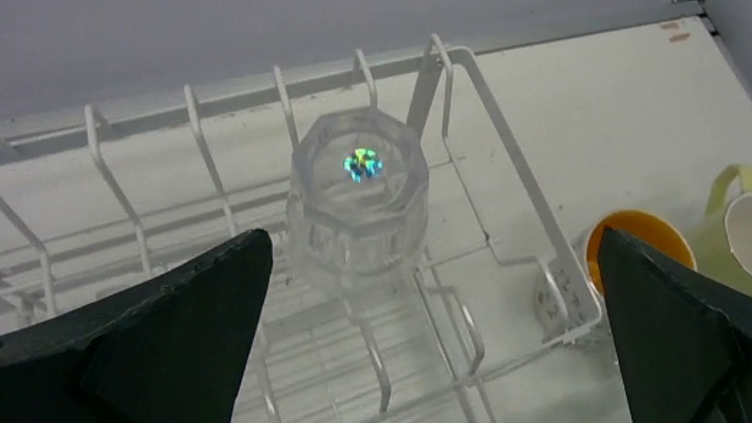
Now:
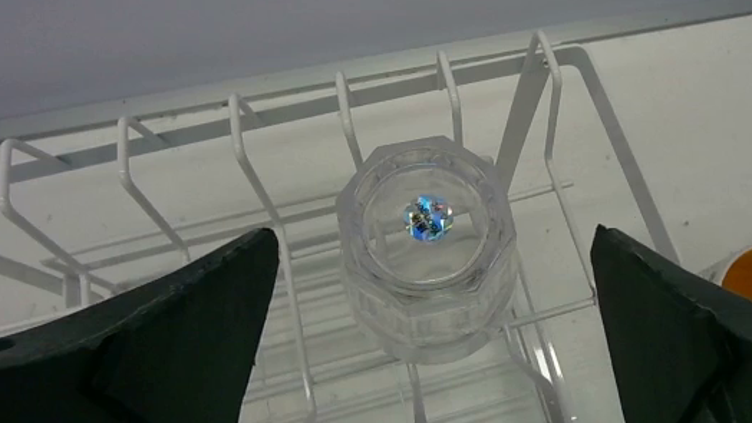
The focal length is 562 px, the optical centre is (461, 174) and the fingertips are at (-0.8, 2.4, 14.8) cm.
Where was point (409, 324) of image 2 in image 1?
[353, 249]
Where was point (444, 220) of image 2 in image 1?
[375, 166]
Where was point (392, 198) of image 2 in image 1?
[333, 154]
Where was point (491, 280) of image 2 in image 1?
[412, 212]
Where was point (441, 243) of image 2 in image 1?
[372, 186]
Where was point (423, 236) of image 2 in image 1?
[359, 179]
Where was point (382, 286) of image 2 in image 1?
[331, 218]
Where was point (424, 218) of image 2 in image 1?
[360, 165]
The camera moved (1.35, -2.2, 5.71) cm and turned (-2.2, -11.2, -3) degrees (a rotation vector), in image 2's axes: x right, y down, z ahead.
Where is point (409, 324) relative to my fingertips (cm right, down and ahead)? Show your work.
In image 1: (353, 249)
Lens distortion: small
With the camera's turn undone = (353, 249) rotated by (2.2, 11.2, 3) degrees = (461, 223)
Parallax in y = 223 - 324 = -101 px
Pixels from centre = 223 - 174 = 49 px
Depth = (focal length * move down - pixels from centre * move ahead) / parallax = (562 * (-2.2) - 49 * 5.71) / (-101) = (-1236.4 - 279.79) / (-101) = -1516.19 / (-101) = 15.0 cm
Right of the camera = (x - centre x) * depth / focal length = (409 - 461) * 15.0 / 562 = -1.4 cm
Down from the camera = (y - centre y) * depth / focal length = (324 - 174) * 15.0 / 562 = 4.0 cm
Offset = (right, down, depth) - fingertips = (-1.4, 4.0, 15.0) - (-0.8, 2.4, 14.8) = (-0.6, 1.6, 0.2) cm
Between the fingers? maybe
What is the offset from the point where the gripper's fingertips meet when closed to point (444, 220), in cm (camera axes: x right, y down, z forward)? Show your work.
In image 1: (375, 166)
Lens distortion: small
With the camera's turn undone = (375, 166) rotated by (2.2, 11.2, 3) degrees = (487, 143)
Parallax in y = 143 - 220 = -77 px
Pixels from centre = 143 - 174 = -31 px
Depth = (focal length * move down - pixels from centre * move ahead) / parallax = (562 * (-2.2) - (-31) * 5.71) / (-77) = (-1236.4 - (-177.01)) / (-77) = -1059.39 / (-77) = 13.8 cm
Right of the camera = (x - centre x) * depth / focal length = (444 - 461) * 13.8 / 562 = -0.4 cm
Down from the camera = (y - centre y) * depth / focal length = (220 - 174) * 13.8 / 562 = 1.1 cm
Offset = (right, down, depth) - fingertips = (-0.4, 1.1, 13.8) - (-0.8, 2.4, 14.8) = (0.4, -1.3, -1.0) cm
Between the fingers? maybe
